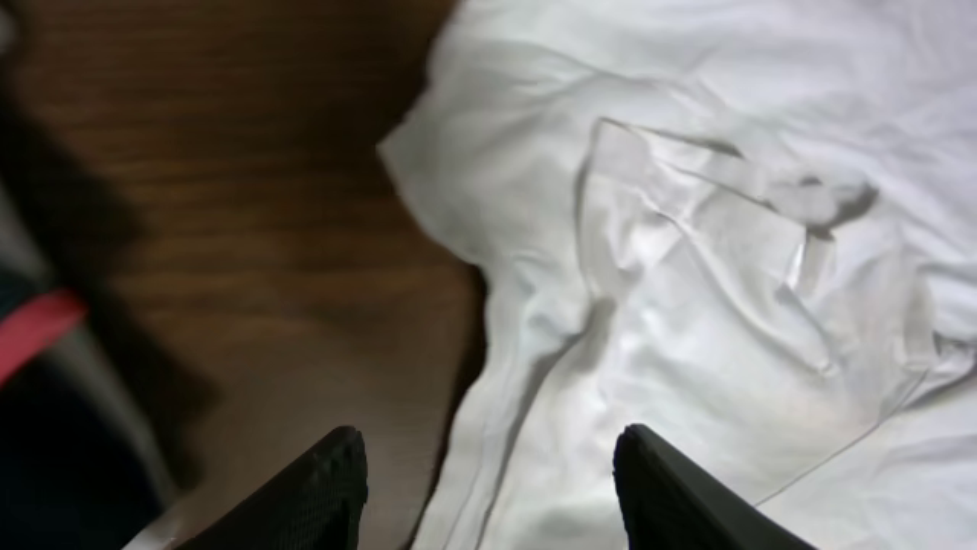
1. Is the white fabric seen at 826,83 less than 4 inches from where the fingers end? Reply YES or NO.
NO
